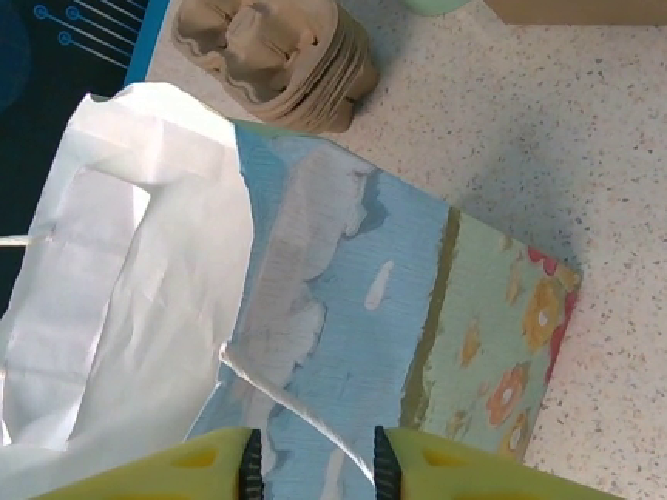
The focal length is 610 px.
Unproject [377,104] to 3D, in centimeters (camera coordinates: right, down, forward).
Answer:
(3.7, -12.3, 50.7)

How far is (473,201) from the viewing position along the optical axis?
0.425m

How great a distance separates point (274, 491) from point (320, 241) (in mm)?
91

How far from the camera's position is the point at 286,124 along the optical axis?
1.522ft

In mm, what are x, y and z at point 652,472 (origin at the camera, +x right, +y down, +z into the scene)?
(164, 115, 319)

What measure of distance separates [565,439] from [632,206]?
13.9 centimetres

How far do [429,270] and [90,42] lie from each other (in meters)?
0.742

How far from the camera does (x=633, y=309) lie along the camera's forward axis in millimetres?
342

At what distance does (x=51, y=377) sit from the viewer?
0.921 ft

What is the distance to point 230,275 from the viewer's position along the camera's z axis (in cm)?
33.6

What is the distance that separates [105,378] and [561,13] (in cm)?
35.4

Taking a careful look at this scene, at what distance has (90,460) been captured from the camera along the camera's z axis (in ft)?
0.962

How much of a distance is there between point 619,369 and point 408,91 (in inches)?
10.30

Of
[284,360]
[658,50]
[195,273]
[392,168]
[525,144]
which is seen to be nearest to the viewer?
[284,360]

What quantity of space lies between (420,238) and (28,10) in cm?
73.4

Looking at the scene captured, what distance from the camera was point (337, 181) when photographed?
21.3 cm

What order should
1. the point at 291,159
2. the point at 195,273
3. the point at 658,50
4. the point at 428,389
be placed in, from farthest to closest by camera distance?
the point at 658,50 → the point at 195,273 → the point at 428,389 → the point at 291,159

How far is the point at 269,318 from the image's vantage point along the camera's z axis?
0.640 ft

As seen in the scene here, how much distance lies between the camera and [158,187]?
0.292 m

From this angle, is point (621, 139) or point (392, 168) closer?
point (621, 139)

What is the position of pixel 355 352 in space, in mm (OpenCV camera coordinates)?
(8, 39, 234)

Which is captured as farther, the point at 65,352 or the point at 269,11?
the point at 269,11

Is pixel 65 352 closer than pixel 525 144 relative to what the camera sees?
Yes
